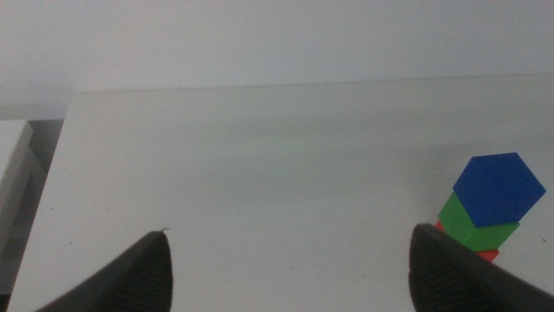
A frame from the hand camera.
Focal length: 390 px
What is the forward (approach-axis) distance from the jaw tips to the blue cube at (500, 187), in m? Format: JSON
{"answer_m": 0.225}
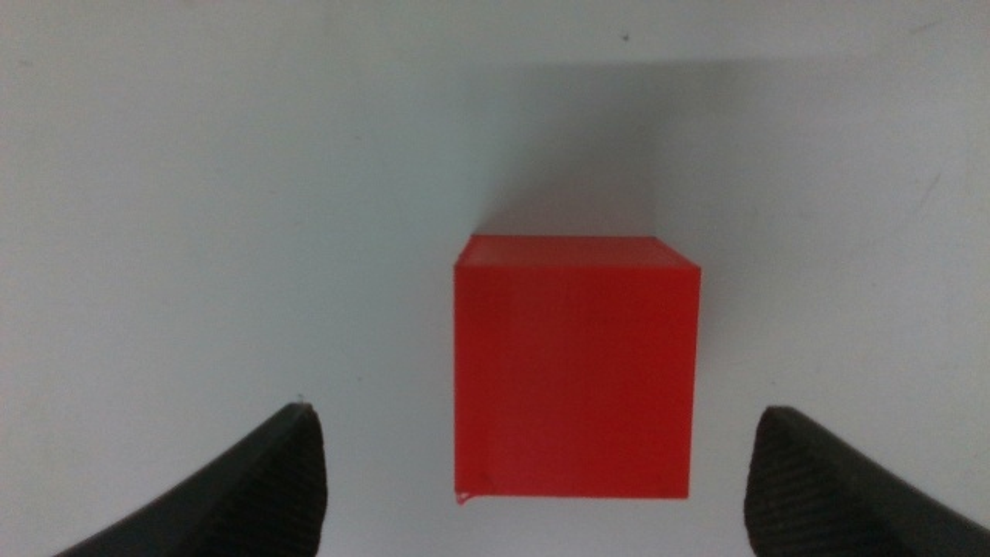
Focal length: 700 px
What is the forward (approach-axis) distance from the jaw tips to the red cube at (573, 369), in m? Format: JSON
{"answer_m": 0.030}
